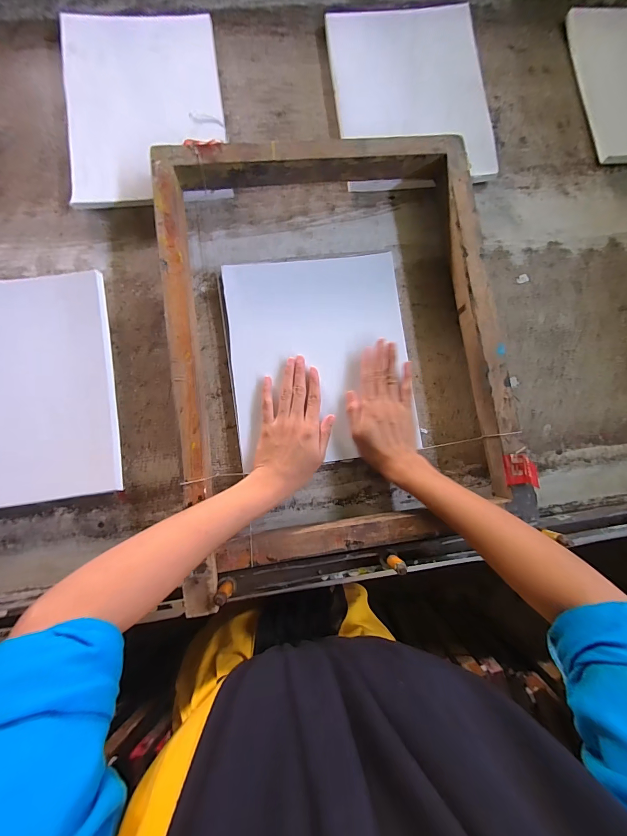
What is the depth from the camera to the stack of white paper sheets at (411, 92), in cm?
48.6
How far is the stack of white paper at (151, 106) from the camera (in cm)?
45.0
